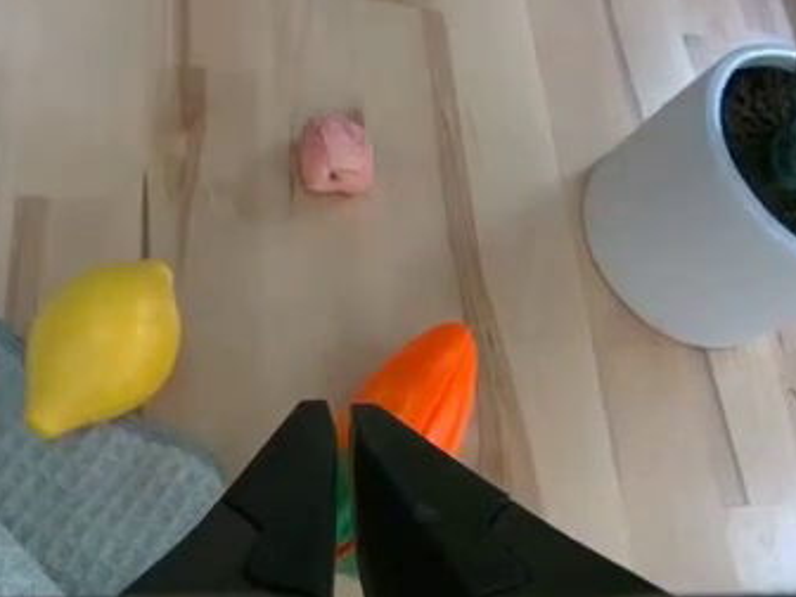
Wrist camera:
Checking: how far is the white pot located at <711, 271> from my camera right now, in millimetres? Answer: 276
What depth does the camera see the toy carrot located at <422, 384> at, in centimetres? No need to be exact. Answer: 24
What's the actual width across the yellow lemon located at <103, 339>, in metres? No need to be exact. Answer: 0.04
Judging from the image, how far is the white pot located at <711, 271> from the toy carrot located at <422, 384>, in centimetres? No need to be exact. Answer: 12
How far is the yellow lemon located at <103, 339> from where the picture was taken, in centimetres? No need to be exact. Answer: 22
